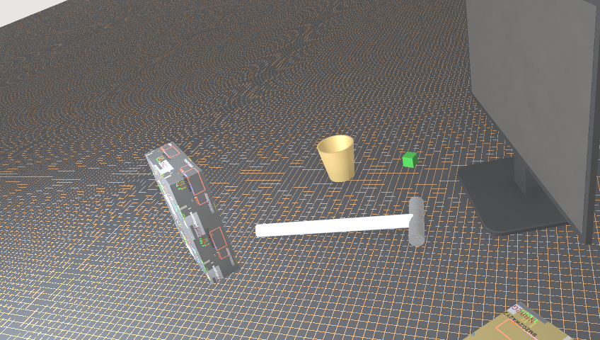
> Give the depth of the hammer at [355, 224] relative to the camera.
914 millimetres
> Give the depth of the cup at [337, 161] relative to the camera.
1049 millimetres
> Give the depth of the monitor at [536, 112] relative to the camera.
727 millimetres
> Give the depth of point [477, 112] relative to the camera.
1207 millimetres
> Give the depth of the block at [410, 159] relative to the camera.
1061 millimetres
